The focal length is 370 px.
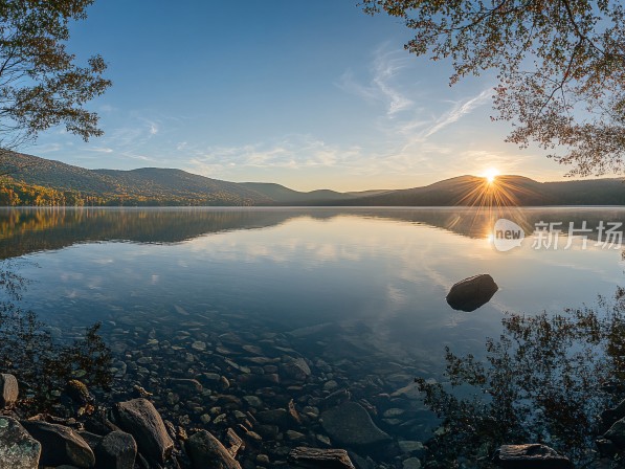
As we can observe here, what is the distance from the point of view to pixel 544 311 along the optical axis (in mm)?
20761

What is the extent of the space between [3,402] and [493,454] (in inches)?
461

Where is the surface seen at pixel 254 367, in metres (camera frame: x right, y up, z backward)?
(-2.06, -4.77, -13.06)

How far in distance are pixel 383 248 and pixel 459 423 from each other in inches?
1597

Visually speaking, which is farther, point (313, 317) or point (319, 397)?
point (313, 317)

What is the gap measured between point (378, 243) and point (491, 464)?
48476mm

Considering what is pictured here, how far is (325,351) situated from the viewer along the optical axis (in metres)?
15.0

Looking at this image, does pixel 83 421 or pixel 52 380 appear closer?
pixel 83 421

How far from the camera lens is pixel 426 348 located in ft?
51.0

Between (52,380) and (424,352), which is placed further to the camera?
(424,352)

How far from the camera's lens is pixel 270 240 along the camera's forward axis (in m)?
59.0

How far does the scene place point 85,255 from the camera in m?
39.4

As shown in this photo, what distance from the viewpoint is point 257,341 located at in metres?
15.8

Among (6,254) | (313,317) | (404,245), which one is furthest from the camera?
(404,245)

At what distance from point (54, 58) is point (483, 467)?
3662 centimetres

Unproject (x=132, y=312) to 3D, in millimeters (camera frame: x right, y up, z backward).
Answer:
(-9542, -4129, -19254)

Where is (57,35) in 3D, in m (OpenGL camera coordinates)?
(-18.62, 14.53, -26.40)

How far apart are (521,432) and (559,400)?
2.40 metres

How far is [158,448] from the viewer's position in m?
7.96

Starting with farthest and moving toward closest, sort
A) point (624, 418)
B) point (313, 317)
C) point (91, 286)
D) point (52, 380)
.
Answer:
point (91, 286), point (313, 317), point (52, 380), point (624, 418)

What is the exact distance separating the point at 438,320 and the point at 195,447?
1446cm

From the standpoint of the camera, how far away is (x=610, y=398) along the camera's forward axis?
10.8 meters

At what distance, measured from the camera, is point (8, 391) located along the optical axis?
29.9 ft
